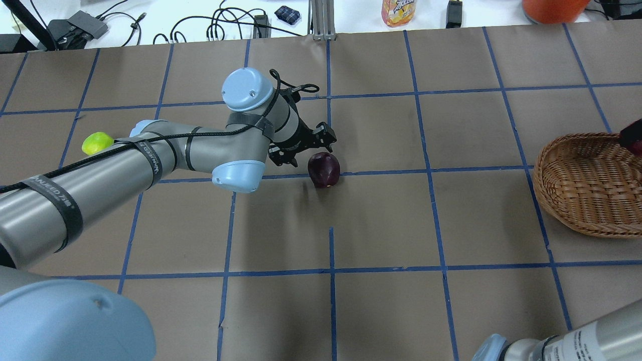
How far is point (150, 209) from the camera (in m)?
0.87
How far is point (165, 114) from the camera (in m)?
0.99
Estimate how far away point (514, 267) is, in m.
0.77
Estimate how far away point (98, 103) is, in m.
1.02
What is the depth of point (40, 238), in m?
0.34
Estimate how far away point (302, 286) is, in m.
0.77
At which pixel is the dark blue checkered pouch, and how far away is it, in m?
(286, 14), 1.211 m
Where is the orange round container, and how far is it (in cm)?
(538, 11), 111.3 cm
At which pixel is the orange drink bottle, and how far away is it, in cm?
(393, 13), 114.8 cm
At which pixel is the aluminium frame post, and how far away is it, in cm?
(323, 27), 102.6 cm
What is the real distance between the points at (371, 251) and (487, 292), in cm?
25.7
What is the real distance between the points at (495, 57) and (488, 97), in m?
0.15
